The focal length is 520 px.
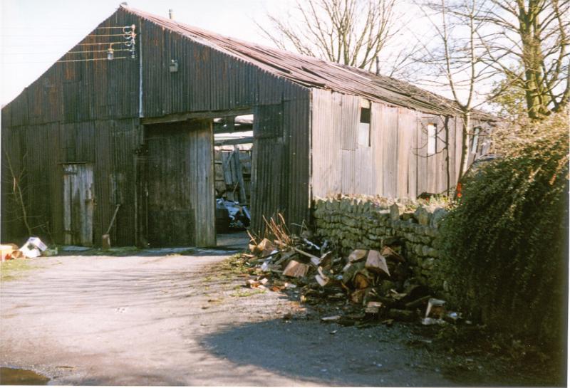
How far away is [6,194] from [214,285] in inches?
476

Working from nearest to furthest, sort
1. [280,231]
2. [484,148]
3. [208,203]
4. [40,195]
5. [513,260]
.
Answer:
[513,260] < [280,231] < [208,203] < [40,195] < [484,148]

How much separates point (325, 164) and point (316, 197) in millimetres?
972

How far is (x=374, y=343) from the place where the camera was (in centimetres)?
591

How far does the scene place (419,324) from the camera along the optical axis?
21.4 ft

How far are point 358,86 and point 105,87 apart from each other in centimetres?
766

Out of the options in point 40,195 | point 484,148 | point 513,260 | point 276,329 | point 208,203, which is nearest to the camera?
point 513,260

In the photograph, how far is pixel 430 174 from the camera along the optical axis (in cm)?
1769

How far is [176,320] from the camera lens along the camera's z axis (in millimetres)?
7066

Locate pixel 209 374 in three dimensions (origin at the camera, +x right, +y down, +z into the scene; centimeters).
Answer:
(-74, 175, 506)

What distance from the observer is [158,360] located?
5.49m

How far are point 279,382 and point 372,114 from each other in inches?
416

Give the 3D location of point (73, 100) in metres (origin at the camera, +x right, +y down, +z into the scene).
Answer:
(-6.62, -2.93, 16.30)

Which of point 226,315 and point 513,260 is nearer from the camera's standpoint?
point 513,260

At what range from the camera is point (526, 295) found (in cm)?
501

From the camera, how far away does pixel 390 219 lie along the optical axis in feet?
27.5

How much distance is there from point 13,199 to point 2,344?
41.7 ft

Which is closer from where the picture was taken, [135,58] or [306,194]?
[306,194]

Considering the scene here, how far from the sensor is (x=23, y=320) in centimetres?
724

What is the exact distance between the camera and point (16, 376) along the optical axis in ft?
17.1

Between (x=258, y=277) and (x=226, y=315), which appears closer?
(x=226, y=315)

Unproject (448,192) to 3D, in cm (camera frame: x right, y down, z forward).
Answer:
(572, -5, 1819)

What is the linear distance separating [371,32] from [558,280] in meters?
29.4
